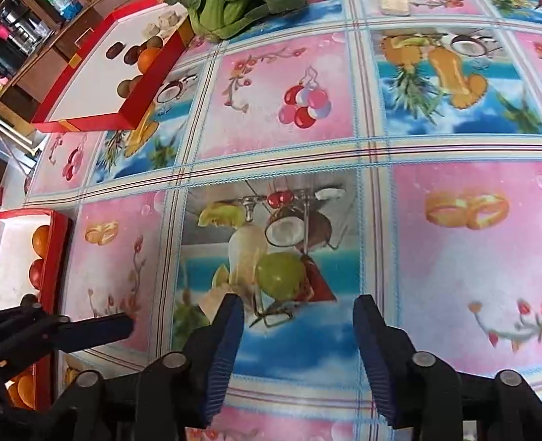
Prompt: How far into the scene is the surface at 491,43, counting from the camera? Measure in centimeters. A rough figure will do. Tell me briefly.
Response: The surface at 491,43 is at a depth of 18 centimeters.

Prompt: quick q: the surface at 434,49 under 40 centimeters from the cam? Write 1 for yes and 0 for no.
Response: 1

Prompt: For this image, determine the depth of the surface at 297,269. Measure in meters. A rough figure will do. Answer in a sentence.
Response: Seen from the camera, the surface at 297,269 lies at a depth of 0.16 meters.

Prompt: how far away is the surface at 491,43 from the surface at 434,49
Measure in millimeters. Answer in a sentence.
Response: A straight line from the surface at 434,49 to the surface at 491,43 would be 60 millimeters long.

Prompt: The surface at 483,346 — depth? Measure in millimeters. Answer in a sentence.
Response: The distance between the lens and the surface at 483,346 is 123 millimeters.

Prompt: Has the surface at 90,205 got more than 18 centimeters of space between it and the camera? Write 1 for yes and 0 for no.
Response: 1

